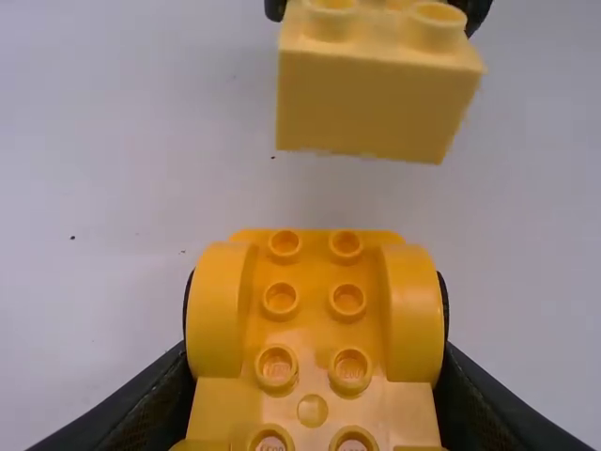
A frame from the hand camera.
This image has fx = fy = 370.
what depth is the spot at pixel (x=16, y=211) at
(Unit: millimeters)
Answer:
132
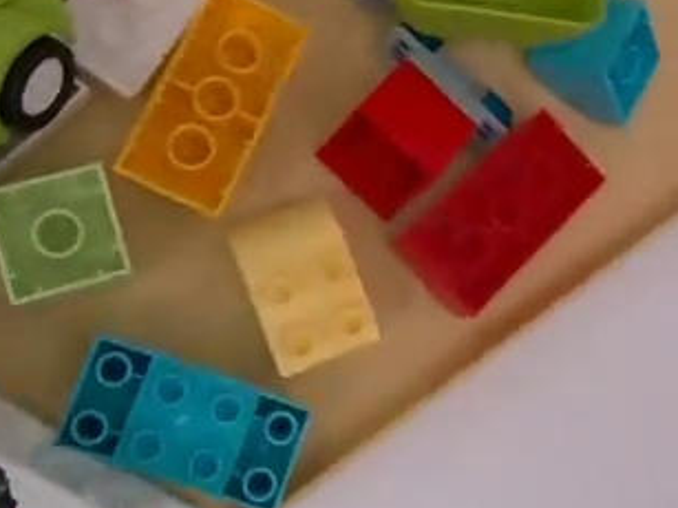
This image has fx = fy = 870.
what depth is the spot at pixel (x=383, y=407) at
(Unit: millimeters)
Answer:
281
